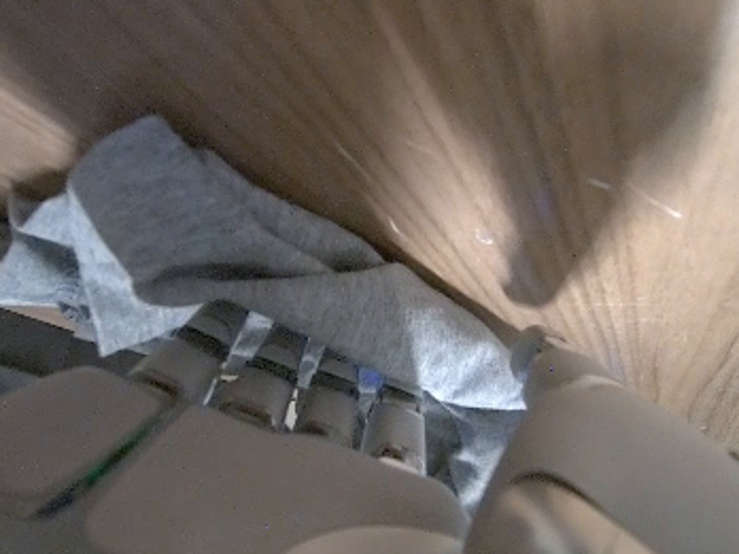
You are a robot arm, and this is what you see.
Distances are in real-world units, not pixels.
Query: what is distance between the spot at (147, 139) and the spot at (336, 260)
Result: 4.7 centimetres.
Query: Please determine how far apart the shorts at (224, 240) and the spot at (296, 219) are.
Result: 1.7 centimetres.
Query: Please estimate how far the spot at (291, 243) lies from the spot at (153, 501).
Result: 6.3 centimetres.
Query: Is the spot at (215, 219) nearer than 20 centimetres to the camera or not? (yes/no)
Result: Yes.
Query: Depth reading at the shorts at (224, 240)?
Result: 10.6 centimetres.
